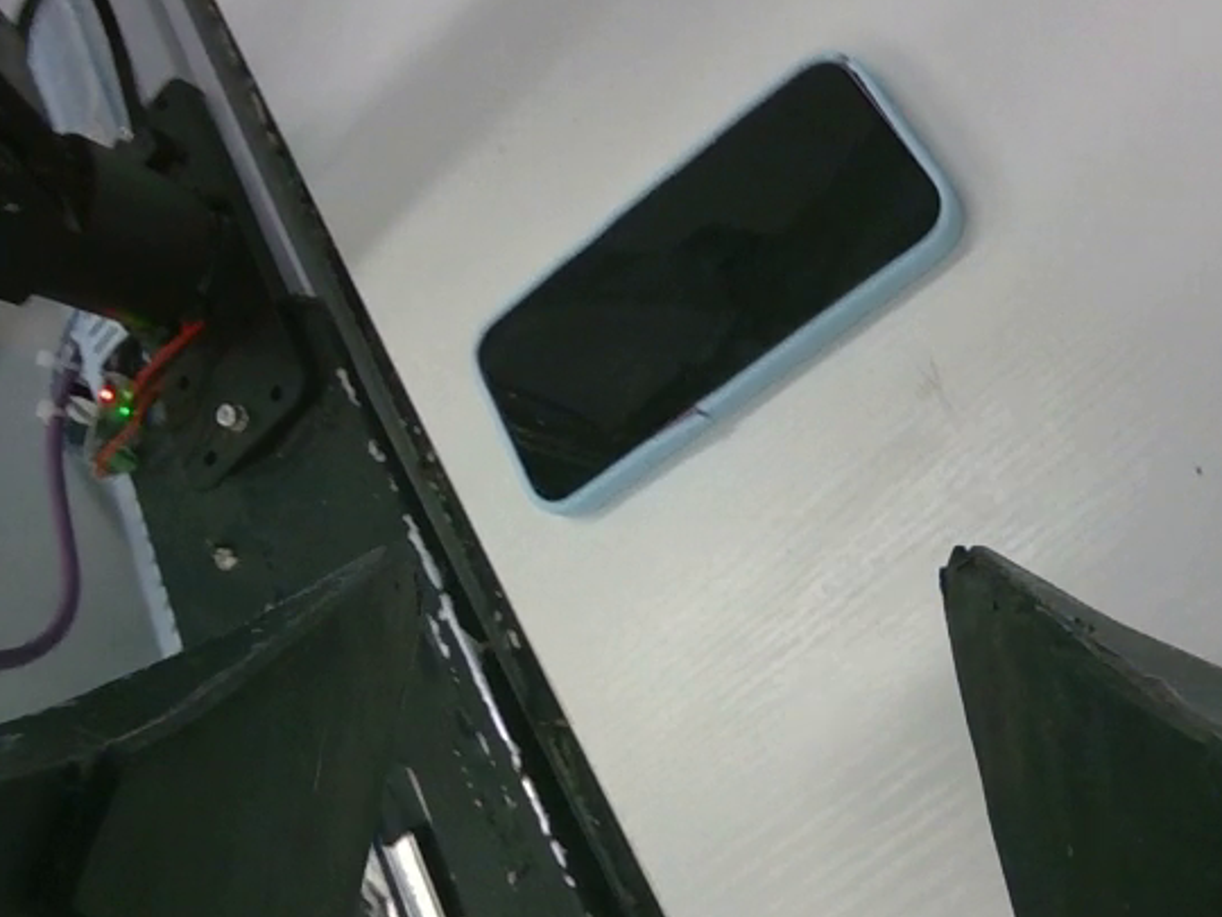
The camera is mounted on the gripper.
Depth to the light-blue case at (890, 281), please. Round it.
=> About 26cm.
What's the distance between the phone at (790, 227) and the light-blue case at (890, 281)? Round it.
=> About 3cm.
